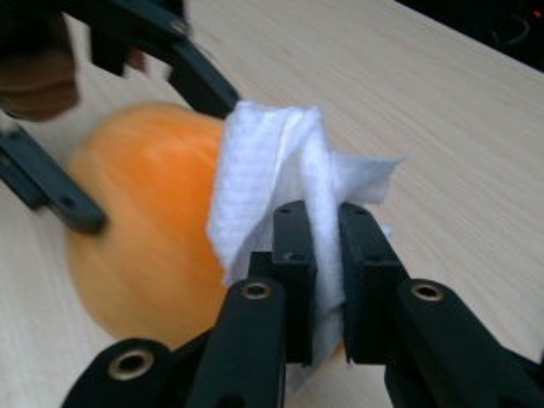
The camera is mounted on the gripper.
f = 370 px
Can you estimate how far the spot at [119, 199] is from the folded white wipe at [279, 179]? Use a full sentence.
Between the folded white wipe at [279, 179] and the spot at [119, 199], the distance is 0.062m.
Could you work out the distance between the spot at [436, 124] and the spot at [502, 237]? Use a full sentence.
Measured point to point, the spot at [436, 124] and the spot at [502, 237] are 0.133m apart.
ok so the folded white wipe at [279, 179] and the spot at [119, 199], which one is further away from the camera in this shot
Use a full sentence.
In this photo, of the folded white wipe at [279, 179] and the spot at [119, 199], the more distant one is the spot at [119, 199].
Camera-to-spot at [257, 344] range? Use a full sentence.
From the lens, the spot at [257, 344] is about 0.054m away.
